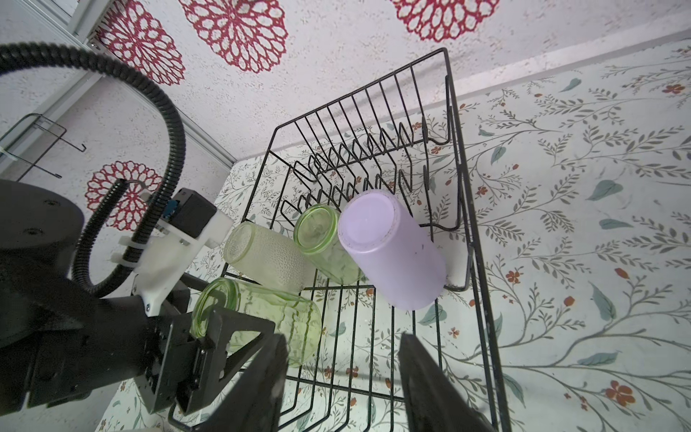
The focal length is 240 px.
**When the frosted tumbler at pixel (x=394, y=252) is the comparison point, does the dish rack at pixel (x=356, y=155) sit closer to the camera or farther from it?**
Farther.

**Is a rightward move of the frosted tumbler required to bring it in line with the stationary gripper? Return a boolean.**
False

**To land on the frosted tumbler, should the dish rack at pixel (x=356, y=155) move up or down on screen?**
Down.

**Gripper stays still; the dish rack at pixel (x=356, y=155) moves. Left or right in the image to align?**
Left.

